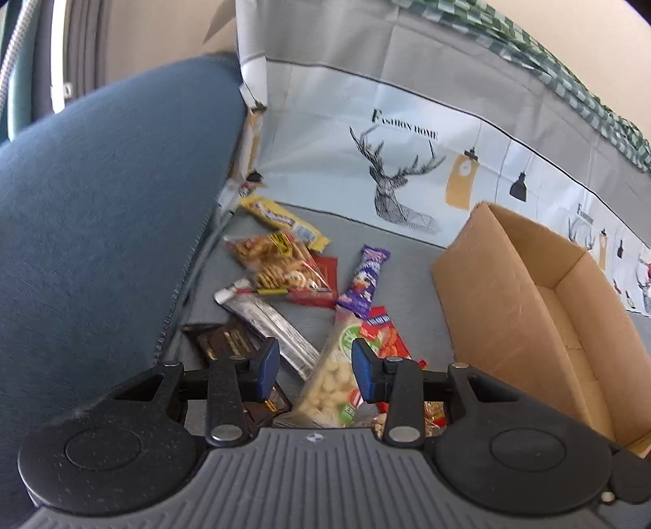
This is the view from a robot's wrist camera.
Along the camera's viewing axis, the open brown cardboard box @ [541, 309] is 8 in out.
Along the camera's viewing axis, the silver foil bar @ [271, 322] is 11 in out.
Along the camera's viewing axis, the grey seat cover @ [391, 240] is 17 in out.
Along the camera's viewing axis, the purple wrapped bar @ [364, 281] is 13 in out.
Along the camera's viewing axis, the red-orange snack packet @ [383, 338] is 12 in out.
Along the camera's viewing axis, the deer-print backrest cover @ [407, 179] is 21 in out.
